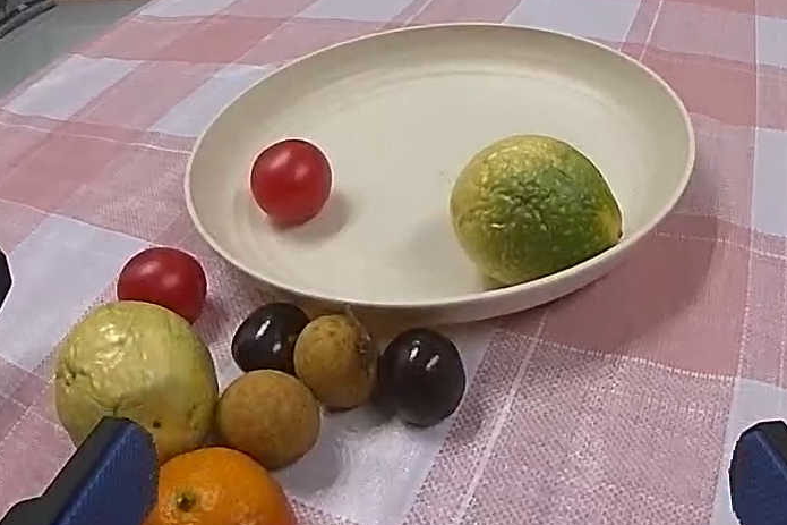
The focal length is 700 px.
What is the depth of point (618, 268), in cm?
23.5
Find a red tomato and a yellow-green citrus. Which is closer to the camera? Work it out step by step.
Red tomato: at (289, 179), depth ≈ 25.1 cm
Yellow-green citrus: at (535, 211), depth ≈ 19.8 cm
Depths: 19.8 < 25.1
Closer to the camera: yellow-green citrus
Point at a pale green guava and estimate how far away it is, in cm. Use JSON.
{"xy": [135, 371], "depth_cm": 15.9}
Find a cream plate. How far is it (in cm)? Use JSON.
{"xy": [469, 65], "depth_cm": 34.1}
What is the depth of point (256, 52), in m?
0.407
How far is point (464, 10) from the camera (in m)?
0.428
